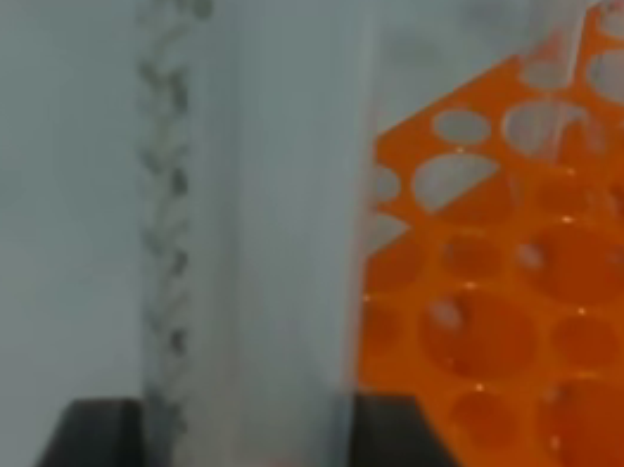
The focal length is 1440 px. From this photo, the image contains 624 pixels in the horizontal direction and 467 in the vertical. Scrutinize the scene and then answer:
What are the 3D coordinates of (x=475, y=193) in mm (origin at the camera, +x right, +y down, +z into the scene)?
(45, -11, 408)

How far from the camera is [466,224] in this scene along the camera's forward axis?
39.9cm

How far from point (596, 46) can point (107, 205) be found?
161 millimetres

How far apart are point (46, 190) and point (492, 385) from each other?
0.179 m

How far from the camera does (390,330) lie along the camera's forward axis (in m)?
0.370

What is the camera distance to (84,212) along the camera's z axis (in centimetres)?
46.3

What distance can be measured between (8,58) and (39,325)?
0.129 meters

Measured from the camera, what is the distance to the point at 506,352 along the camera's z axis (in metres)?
0.368

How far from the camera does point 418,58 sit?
1.739ft

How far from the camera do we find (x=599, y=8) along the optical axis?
445 millimetres

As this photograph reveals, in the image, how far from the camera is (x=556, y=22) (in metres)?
0.418

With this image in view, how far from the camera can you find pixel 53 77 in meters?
0.509

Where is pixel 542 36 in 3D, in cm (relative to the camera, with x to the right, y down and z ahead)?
(6.6, -5.7, 42.3)

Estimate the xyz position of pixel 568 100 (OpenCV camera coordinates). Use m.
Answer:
(0.075, -0.039, 0.430)

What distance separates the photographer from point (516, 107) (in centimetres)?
42.5
